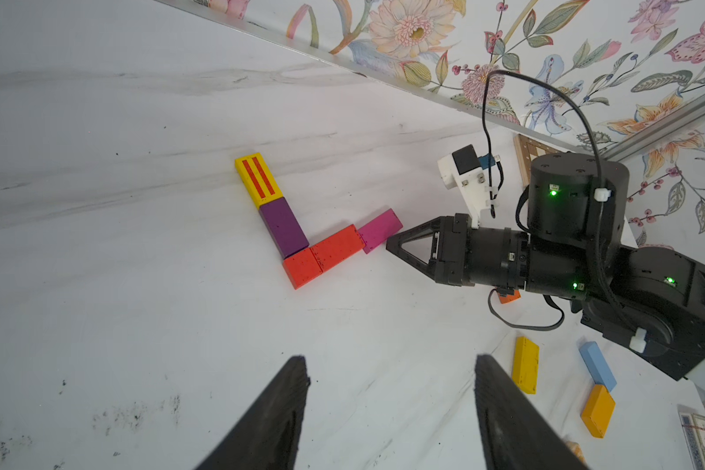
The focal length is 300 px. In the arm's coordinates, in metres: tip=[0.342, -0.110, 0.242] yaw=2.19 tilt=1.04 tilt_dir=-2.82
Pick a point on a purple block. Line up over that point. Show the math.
Purple block: at (283, 228)
Going straight down, the gripper lands at: (284, 379)
Error right in the picture ≈ -0.024 m
Error up in the picture ≈ 0.134 m
Picture right, in the arm's axes = (cos(yaw), sin(yaw)) = (cos(2.19), sin(2.19)) = (-0.580, 0.814)
Picture up, in the arm's axes = (-sin(yaw), cos(yaw)) = (-0.814, -0.580)
Move = error right * picture right + error up * picture up = -0.024 * (-0.580, 0.814) + 0.134 * (-0.814, -0.580) = (-0.095, -0.097) m
Target = tip + move = (0.342, -0.110) + (-0.095, -0.097) = (0.247, -0.207) m
Distance to move = sqrt((-0.095)^2 + (-0.097)^2) = 0.136 m
Lined up before the move (within 0.02 m)? 0.136 >= 0.02, so no
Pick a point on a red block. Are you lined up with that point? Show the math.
Red block: at (339, 247)
Going straight down, the gripper lands at: (284, 379)
Error right in the picture ≈ 0.039 m
Error up in the picture ≈ 0.123 m
Picture right, in the arm's axes = (cos(yaw), sin(yaw)) = (cos(2.19), sin(2.19)) = (-0.580, 0.814)
Picture up, in the arm's axes = (-sin(yaw), cos(yaw)) = (-0.814, -0.580)
Move = error right * picture right + error up * picture up = 0.039 * (-0.580, 0.814) + 0.123 * (-0.814, -0.580) = (-0.123, -0.040) m
Target = tip + move = (0.342, -0.110) + (-0.123, -0.040) = (0.219, -0.150) m
Distance to move = sqrt((-0.123)^2 + (-0.040)^2) = 0.129 m
Lined up (within 0.02 m)? 0.129 >= 0.02, so no
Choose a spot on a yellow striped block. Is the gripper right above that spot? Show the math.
Yellow striped block: at (256, 179)
Going straight down, the gripper lands at: (284, 379)
Error right in the picture ≈ -0.061 m
Error up in the picture ≈ 0.182 m
Picture right, in the arm's axes = (cos(yaw), sin(yaw)) = (cos(2.19), sin(2.19)) = (-0.580, 0.814)
Picture up, in the arm's axes = (-sin(yaw), cos(yaw)) = (-0.814, -0.580)
Move = error right * picture right + error up * picture up = -0.061 * (-0.580, 0.814) + 0.182 * (-0.814, -0.580) = (-0.113, -0.155) m
Target = tip + move = (0.342, -0.110) + (-0.113, -0.155) = (0.229, -0.265) m
Distance to move = sqrt((-0.113)^2 + (-0.155)^2) = 0.192 m
Lined up (within 0.02 m)? 0.192 >= 0.02, so no
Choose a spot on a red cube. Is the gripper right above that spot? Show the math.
Red cube: at (301, 268)
Going straight down, the gripper lands at: (284, 379)
Error right in the picture ≈ 0.000 m
Error up in the picture ≈ 0.095 m
Picture right, in the arm's axes = (cos(yaw), sin(yaw)) = (cos(2.19), sin(2.19)) = (-0.580, 0.814)
Picture up, in the arm's axes = (-sin(yaw), cos(yaw)) = (-0.814, -0.580)
Move = error right * picture right + error up * picture up = 0.000 * (-0.580, 0.814) + 0.095 * (-0.814, -0.580) = (-0.077, -0.055) m
Target = tip + move = (0.342, -0.110) + (-0.077, -0.055) = (0.265, -0.165) m
Distance to move = sqrt((-0.077)^2 + (-0.055)^2) = 0.095 m
Lined up (within 0.02 m)? 0.095 >= 0.02, so no
